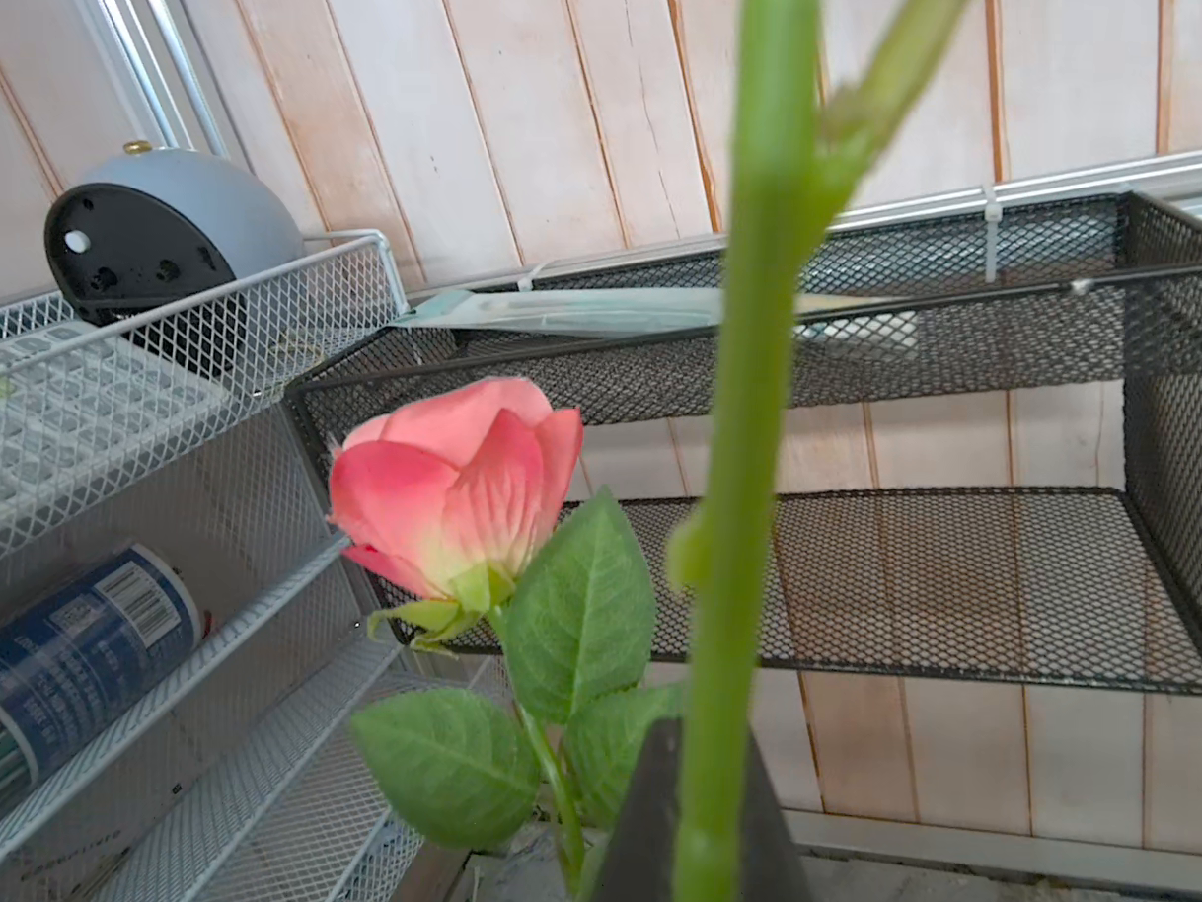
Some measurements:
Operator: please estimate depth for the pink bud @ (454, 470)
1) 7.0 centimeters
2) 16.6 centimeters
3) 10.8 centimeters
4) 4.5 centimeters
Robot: 2
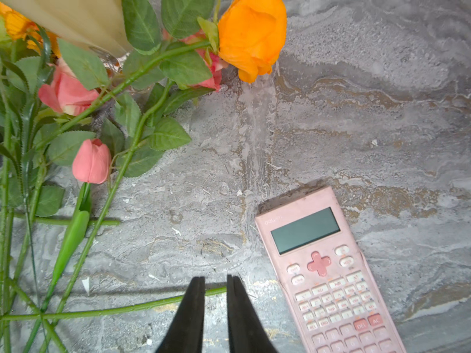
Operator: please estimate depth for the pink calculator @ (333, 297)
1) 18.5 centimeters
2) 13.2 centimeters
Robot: 1
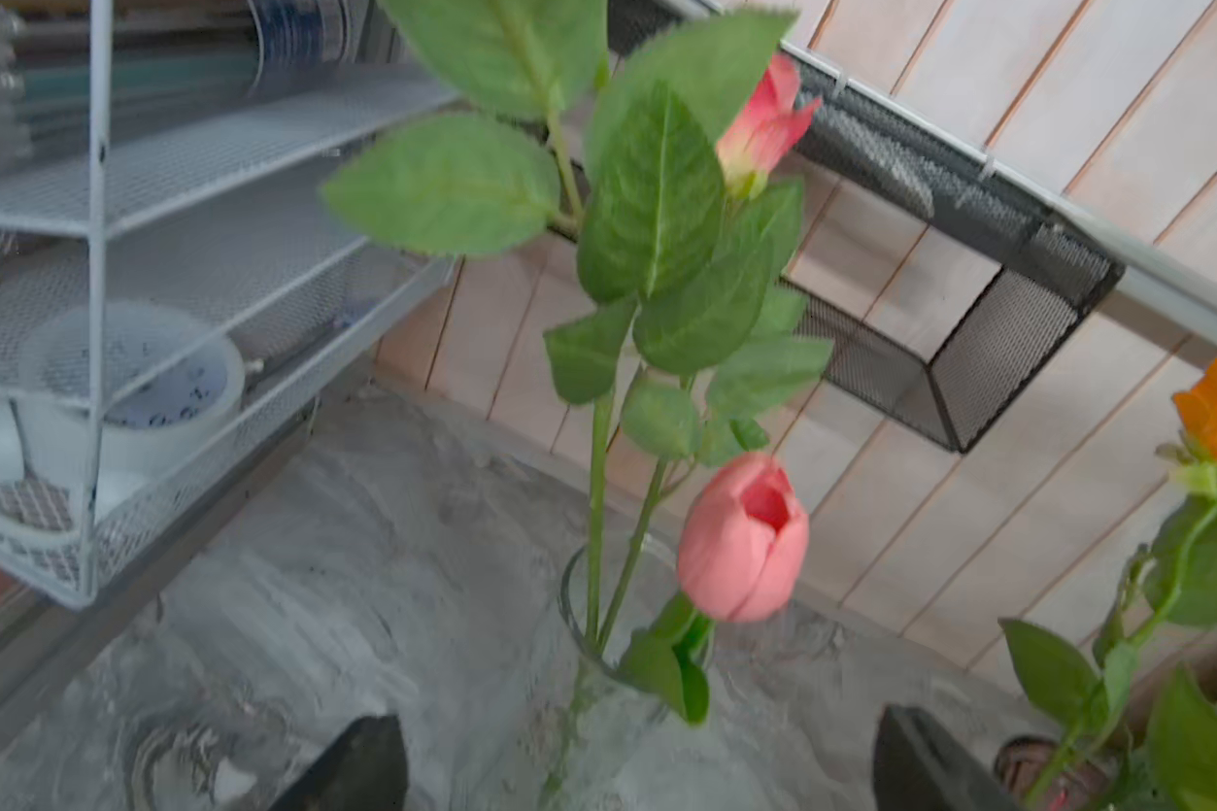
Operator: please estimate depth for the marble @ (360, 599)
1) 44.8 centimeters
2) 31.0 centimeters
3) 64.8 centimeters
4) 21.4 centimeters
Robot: 1
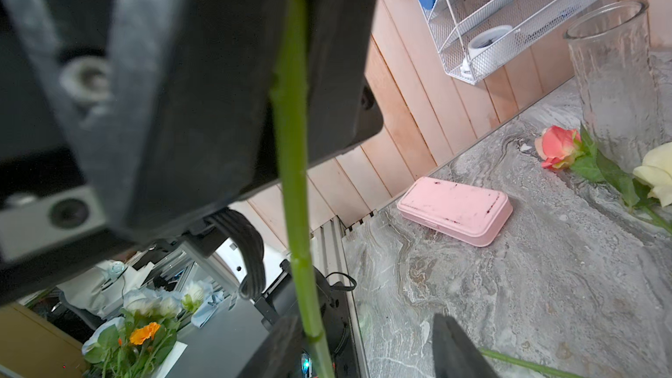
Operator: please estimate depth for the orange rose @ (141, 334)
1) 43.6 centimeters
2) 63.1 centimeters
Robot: 2
